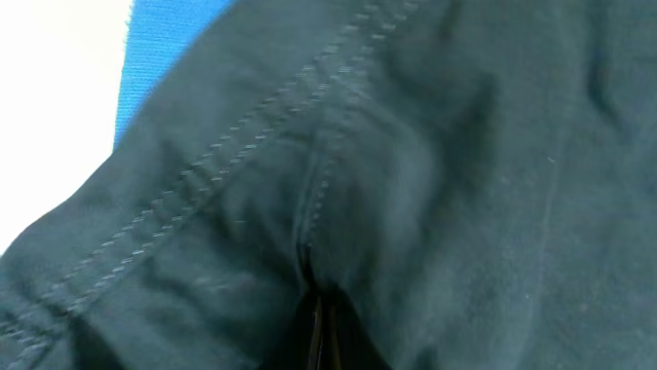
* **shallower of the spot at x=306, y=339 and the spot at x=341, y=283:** the spot at x=306, y=339
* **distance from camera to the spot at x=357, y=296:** 4.6 inches
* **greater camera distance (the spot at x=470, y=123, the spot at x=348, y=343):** the spot at x=470, y=123
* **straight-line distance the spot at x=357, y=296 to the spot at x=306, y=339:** 2.2 inches
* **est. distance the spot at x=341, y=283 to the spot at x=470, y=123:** 3.1 inches
